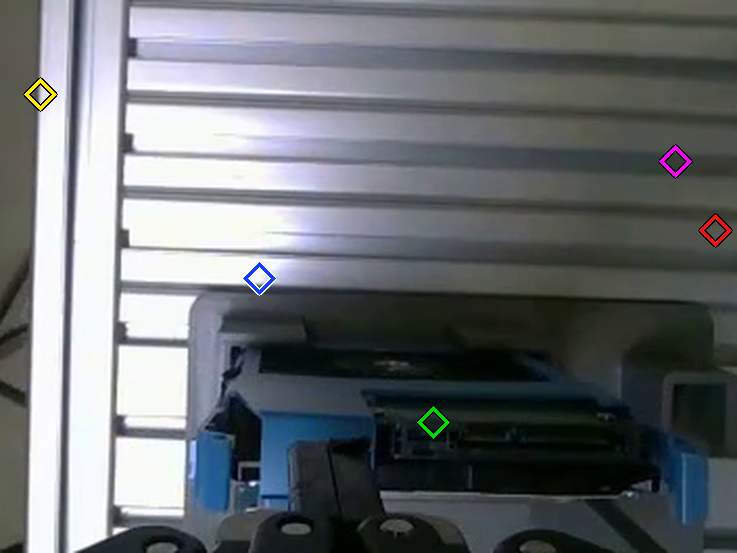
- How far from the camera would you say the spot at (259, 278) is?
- 34 centimeters
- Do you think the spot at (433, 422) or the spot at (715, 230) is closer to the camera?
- the spot at (433, 422)
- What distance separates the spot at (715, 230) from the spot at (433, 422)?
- 21 centimeters
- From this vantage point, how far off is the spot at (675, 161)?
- 36 centimeters
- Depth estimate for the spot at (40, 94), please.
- 33 centimeters
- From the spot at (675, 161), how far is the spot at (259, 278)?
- 18 centimeters
